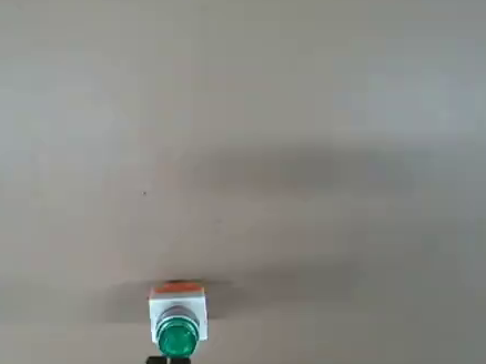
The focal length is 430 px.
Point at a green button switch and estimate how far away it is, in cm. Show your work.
Position in the image: (176, 331)
Endpoints: (159, 336), (198, 336)
Size in the image = 198 - 159 = 39 px
Physical size ≈ 2.3 cm
Distance from the camera = focal length * physical size / size in the image = 430 * 2.3 / 39 = 25.4 cm
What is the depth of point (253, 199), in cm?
31.5
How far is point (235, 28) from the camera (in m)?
0.290
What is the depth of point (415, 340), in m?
0.342
